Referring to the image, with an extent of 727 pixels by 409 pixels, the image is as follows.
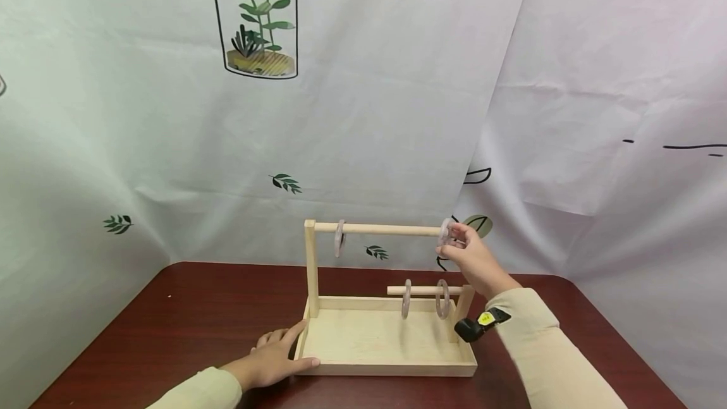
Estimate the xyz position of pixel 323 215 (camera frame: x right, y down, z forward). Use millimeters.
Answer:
(-86, 26, 632)

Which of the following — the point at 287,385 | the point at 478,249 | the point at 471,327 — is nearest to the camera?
the point at 471,327

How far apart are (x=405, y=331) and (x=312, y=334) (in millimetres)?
178

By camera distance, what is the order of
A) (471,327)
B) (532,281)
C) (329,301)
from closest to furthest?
(471,327)
(329,301)
(532,281)

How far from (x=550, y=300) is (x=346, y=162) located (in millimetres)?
533

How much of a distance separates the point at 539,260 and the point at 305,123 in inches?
26.14

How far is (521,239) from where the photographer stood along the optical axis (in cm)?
69.5

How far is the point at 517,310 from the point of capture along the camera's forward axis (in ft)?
1.168

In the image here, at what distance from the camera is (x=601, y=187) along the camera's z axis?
53.4 cm

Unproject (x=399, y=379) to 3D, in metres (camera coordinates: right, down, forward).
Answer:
(0.060, 0.319, 0.478)

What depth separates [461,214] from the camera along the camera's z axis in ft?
2.152

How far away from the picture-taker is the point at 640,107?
46.8 centimetres

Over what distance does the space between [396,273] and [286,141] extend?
44.1 cm

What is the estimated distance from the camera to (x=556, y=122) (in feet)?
1.739

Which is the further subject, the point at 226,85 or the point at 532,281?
the point at 532,281

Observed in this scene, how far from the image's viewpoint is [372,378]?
1.569 feet

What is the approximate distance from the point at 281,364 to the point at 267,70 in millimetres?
497

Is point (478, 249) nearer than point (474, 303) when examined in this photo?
Yes

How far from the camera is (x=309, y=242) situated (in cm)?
48.7

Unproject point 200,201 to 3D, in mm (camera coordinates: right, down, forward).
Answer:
(-332, -7, 601)

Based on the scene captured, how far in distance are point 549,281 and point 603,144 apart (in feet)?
1.201

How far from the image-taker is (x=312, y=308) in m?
0.572

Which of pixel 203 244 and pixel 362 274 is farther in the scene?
pixel 362 274
